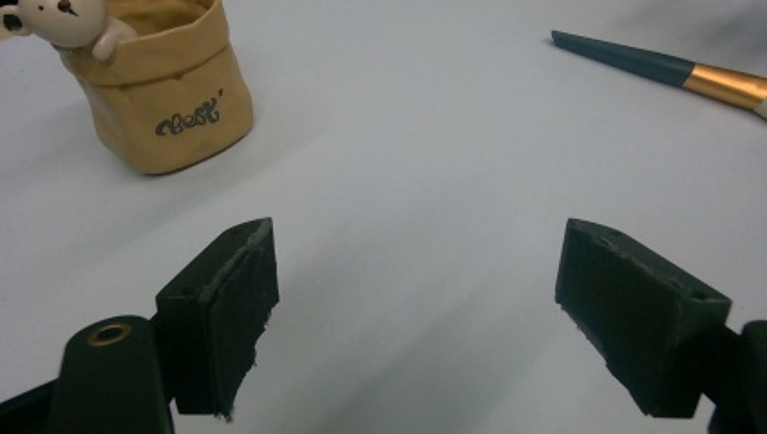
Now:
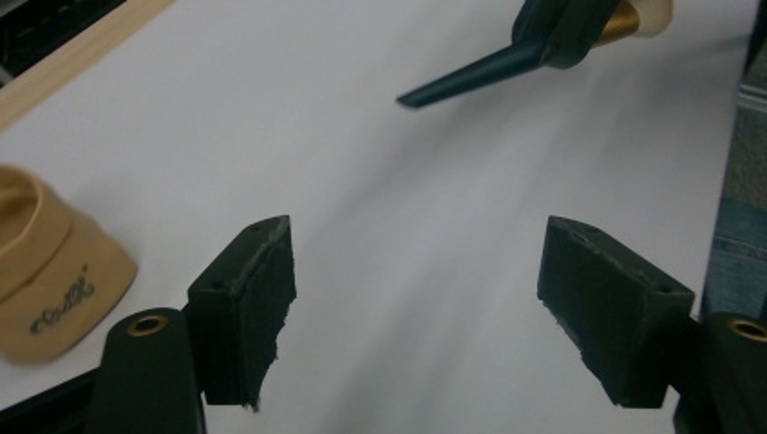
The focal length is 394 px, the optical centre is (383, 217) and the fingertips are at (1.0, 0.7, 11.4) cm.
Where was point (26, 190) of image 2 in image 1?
[195, 4]
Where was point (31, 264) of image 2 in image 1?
[188, 59]
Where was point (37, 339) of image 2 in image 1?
[157, 142]
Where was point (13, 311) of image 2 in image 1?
[153, 101]
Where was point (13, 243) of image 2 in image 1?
[182, 27]
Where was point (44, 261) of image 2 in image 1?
[197, 62]
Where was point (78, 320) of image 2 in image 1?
[195, 143]
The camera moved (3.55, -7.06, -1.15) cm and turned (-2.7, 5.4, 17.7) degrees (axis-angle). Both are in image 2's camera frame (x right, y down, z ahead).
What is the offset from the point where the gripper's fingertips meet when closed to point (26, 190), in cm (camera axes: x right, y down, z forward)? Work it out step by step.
In image 1: (195, 4)
Lens distortion: small
Without the rotation = (195, 4) rotated by (2.7, -5.4, -17.7) degrees = (77, 46)
Shift in y = 46 - 190 = -144 px
Pixels from centre = 46 - 217 = -171 px
Depth = (focal length × move down - pixels from centre × move ahead) / shift = (394 × (-7.06) - (-171) × (-1.15)) / (-144) = (-2781.64 - 196.65) / (-144) = -2978.29 / (-144) = 20.7 cm
Right of the camera ≈ -19.0 cm
Down from the camera ≈ -1.4 cm
From the fingertips = (right, down, depth) - fingertips = (-19.0, -1.4, 20.7) - (1.0, 0.7, 11.4) = (-20.0, -2.1, 9.3) cm
Between the fingers? no
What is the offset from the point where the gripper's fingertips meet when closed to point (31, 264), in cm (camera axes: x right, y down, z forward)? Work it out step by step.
In image 1: (188, 59)
Lens distortion: small
Without the rotation = (188, 59) rotated by (2.7, -5.4, -17.7) degrees = (90, 106)
Shift in y = 106 - 264 = -158 px
Pixels from centre = 106 - 217 = -111 px
Depth = (focal length × move down - pixels from centre × move ahead) / shift = (394 × (-7.06) - (-111) × (-1.15)) / (-158) = (-2781.64 - 127.65) / (-158) = -2909.29 / (-158) = 18.4 cm
Right of the camera ≈ -16.6 cm
Down from the camera ≈ 2.2 cm
From the fingertips = (right, down, depth) - fingertips = (-16.6, 2.2, 18.4) - (1.0, 0.7, 11.4) = (-17.6, 1.5, 7.0) cm
Between the fingers? no
